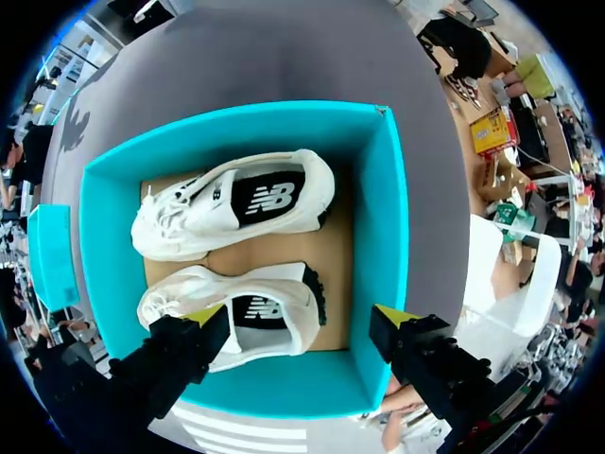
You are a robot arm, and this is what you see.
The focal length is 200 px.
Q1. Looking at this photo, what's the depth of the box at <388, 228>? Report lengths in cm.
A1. 15.7

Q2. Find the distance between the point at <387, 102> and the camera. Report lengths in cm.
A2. 26.4

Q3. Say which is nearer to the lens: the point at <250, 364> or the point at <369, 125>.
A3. point at <369, 125>

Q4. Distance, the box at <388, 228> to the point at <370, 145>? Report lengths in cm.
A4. 8.7

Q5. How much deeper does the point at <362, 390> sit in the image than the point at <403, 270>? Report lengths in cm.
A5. 4.0

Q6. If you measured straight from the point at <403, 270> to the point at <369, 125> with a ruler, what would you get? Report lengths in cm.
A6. 12.5

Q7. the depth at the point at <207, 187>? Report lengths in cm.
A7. 17.7

